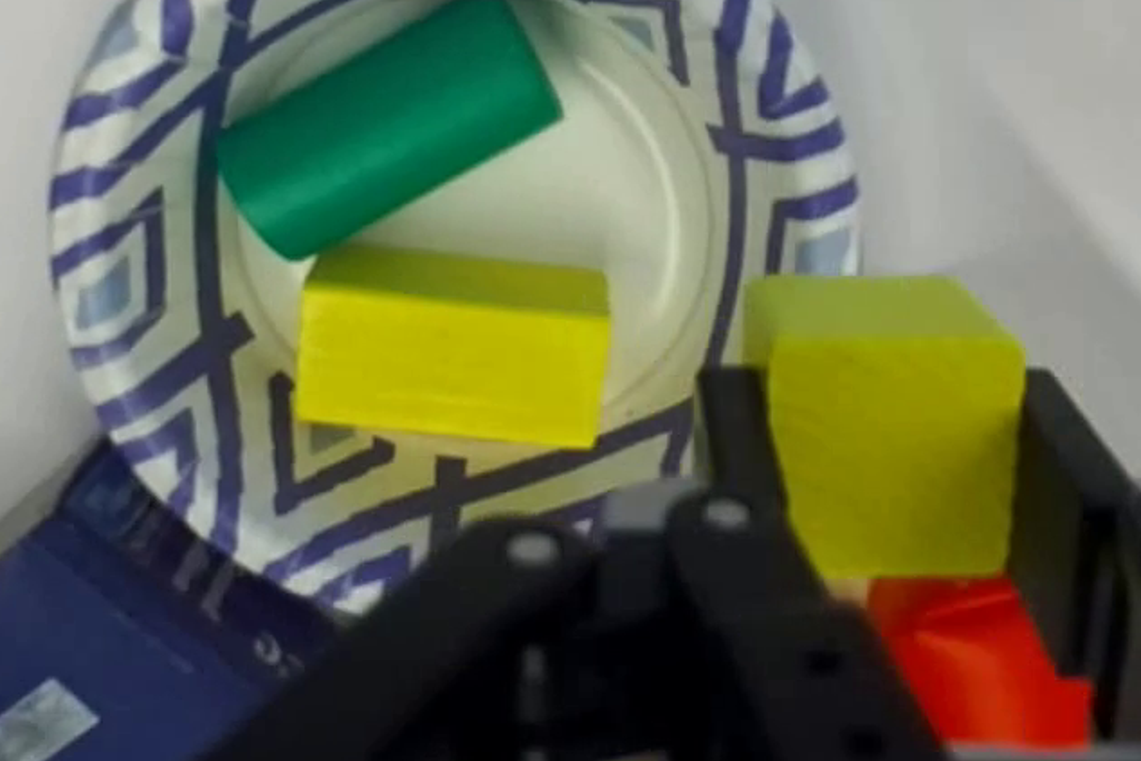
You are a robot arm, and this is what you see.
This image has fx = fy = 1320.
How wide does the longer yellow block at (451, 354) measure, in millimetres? Something like 38 millimetres.
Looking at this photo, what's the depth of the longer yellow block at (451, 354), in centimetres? Roughly 26.4 centimetres.
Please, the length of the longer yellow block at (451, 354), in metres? Approximately 0.062 metres.
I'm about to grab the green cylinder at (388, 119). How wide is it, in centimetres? About 2.9 centimetres across.
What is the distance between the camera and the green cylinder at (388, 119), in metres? I'd estimate 0.248 metres.
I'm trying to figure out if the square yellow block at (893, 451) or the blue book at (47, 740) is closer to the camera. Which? Should be the square yellow block.
